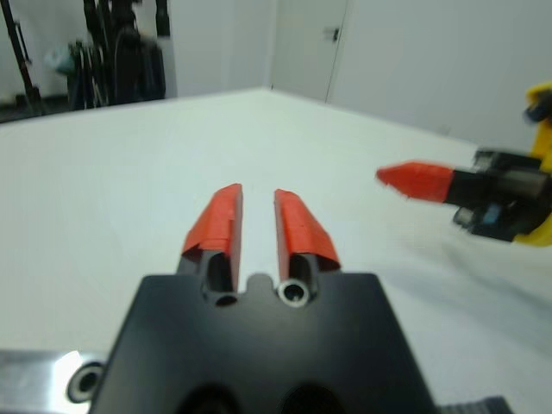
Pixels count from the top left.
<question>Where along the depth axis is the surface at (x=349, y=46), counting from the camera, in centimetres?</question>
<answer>252.1 centimetres</answer>
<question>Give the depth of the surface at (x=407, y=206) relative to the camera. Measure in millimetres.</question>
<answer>372 millimetres</answer>
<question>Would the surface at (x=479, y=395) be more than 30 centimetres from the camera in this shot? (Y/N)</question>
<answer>N</answer>
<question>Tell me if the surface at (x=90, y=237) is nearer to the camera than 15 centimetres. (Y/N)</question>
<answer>N</answer>
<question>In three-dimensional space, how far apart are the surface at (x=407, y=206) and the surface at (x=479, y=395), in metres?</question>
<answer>0.255 metres</answer>
